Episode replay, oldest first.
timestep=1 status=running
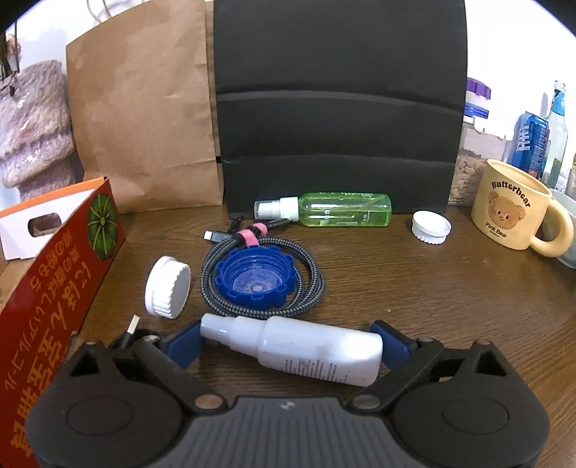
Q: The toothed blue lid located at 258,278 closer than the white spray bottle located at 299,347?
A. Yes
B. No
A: B. No
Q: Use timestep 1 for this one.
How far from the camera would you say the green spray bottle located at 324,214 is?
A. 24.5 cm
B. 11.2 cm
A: A. 24.5 cm
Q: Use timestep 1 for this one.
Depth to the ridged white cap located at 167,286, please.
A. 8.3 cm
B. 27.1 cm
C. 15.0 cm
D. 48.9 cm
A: C. 15.0 cm
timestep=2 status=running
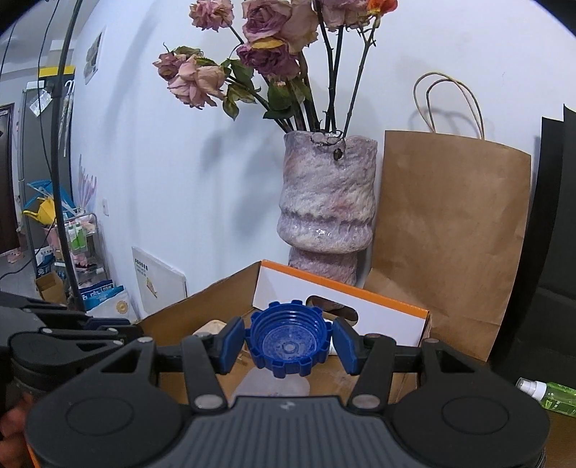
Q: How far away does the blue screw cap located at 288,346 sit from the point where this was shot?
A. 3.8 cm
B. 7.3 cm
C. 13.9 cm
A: C. 13.9 cm
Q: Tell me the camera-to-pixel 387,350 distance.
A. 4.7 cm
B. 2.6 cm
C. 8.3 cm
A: C. 8.3 cm
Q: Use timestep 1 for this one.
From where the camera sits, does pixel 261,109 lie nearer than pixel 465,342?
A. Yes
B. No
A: B. No
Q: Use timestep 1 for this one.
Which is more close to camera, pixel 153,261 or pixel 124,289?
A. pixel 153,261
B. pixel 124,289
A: B. pixel 124,289
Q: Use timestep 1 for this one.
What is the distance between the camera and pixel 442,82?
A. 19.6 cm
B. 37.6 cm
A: A. 19.6 cm
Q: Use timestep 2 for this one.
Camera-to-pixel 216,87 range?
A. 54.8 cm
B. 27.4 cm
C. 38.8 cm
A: B. 27.4 cm
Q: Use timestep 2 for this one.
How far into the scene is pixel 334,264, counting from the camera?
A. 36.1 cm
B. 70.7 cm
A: A. 36.1 cm
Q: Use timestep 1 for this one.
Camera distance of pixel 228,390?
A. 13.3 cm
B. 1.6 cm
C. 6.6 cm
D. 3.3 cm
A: A. 13.3 cm
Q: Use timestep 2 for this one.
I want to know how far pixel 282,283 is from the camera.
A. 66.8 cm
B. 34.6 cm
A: B. 34.6 cm
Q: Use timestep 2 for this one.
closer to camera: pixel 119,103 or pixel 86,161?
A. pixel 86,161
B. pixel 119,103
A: B. pixel 119,103
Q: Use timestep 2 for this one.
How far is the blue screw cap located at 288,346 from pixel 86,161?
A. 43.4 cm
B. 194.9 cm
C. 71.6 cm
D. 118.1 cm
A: B. 194.9 cm
